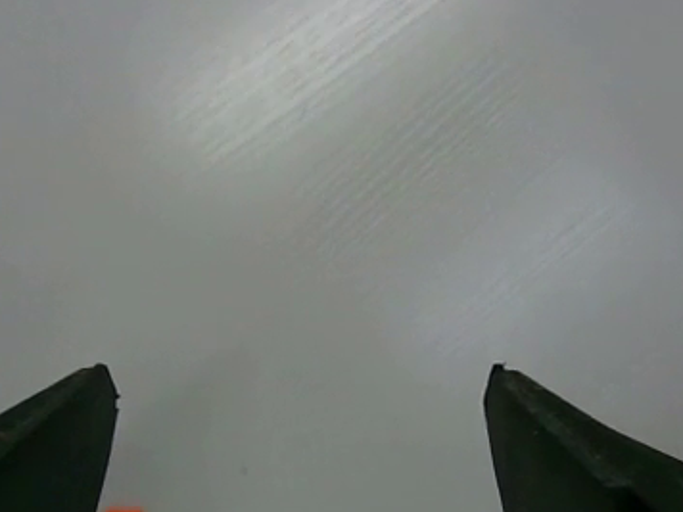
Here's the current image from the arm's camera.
Prompt: Please report the distance between the lens and the surface at x=359, y=302. Report lengths in cm.
Response: 34.3 cm

Prompt: In this picture, how far from the camera is the surface at x=307, y=472? Report lengths in cm.
Response: 34.1 cm

Prompt: Give me the range from the camera to the surface at x=135, y=14. Report lengths in cm.
Response: 30.9 cm

Prompt: Which one is farther, camera-wise: the surface at x=148, y=48 or the surface at x=568, y=323?
Response: the surface at x=568, y=323

Prompt: Could you check if the surface at x=405, y=466 is closer to the camera than 15 cm?
Response: no

Prompt: If I drew a straight line from the surface at x=405, y=466 to the surface at x=501, y=22, how long would it be? Report lengths in cm.
Response: 21.4 cm

Prompt: How far would I have to move to get from the surface at x=148, y=48 to the surface at x=359, y=302 in a straight line? Report lengths in cm.
Response: 14.1 cm

